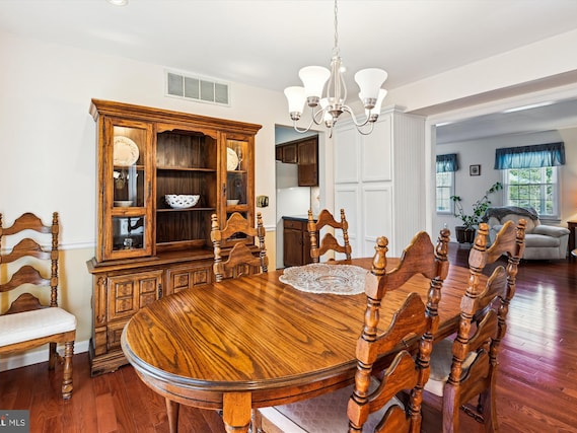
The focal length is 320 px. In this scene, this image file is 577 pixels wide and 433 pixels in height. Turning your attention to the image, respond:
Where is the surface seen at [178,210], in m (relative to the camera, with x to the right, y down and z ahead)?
(-1.03, -0.06, 2.98)

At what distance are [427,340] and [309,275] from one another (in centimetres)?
99

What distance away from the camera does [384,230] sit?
11.8 feet

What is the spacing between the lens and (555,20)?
2.34 metres

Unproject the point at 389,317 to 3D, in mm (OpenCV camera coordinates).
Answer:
(435, 435, 1382)

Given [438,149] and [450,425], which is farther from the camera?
[438,149]

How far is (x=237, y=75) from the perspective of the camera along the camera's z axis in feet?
10.9

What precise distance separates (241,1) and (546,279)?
5.60m

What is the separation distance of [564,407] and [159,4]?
142 inches

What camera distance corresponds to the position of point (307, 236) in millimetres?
4790

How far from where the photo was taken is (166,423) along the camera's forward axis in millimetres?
1842

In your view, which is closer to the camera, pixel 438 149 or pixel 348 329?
pixel 348 329

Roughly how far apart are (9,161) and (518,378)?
161 inches

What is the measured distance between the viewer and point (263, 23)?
2322 millimetres

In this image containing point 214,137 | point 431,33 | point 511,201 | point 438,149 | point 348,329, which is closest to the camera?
point 348,329

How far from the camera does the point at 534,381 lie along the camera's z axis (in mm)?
2256

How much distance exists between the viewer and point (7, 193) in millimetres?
2427

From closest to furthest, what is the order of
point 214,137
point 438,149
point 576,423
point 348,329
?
point 348,329 < point 576,423 < point 214,137 < point 438,149

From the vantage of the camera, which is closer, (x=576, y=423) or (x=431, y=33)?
(x=576, y=423)

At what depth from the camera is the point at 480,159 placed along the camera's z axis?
7.93m

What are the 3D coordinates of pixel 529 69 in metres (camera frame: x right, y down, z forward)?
(2.03, -1.24, 2.73)

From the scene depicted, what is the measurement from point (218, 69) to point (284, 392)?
3.04 meters

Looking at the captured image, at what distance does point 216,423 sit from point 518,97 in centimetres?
376
